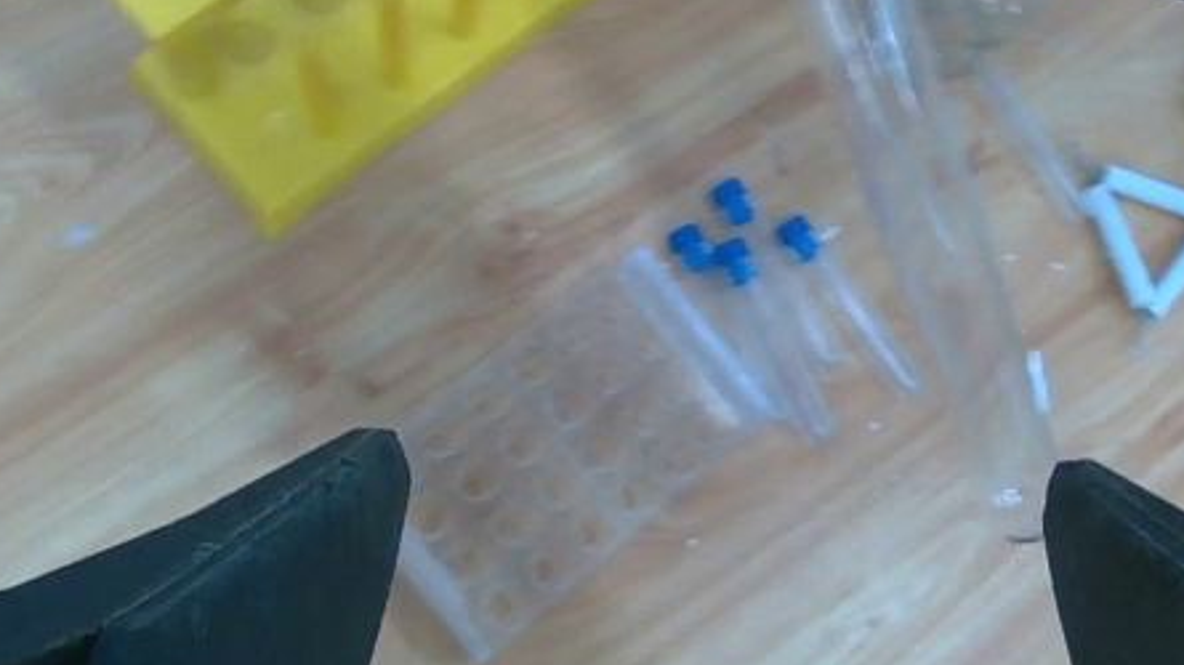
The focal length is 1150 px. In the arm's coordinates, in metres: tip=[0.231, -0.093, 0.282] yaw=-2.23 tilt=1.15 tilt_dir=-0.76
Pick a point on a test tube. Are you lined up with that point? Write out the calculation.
Test tube: at (807, 243)
Spot straight below the gripper: (560, 569)
Offset right in the image ~ 0.088 m
Offset up in the image ~ 0.126 m
Image right, in the arm's axes = (cos(yaw), sin(yaw)) = (cos(-2.23), sin(-2.23)) = (-0.612, -0.790)
Image up, in the arm's axes = (-sin(yaw), cos(yaw)) = (0.790, -0.612)
Move = offset right * image right + offset up * image up = 0.088 * (-0.612, -0.790) + 0.126 * (0.790, -0.612) = (0.046, -0.147) m
Target = tip + move = (0.231, -0.093) + (0.046, -0.147) = (0.277, -0.240) m
Length of the move = sqrt(0.046**2 + (-0.147)**2) = 0.154 m
Lined up (within 0.02 m)? 0.154 >= 0.02, so no
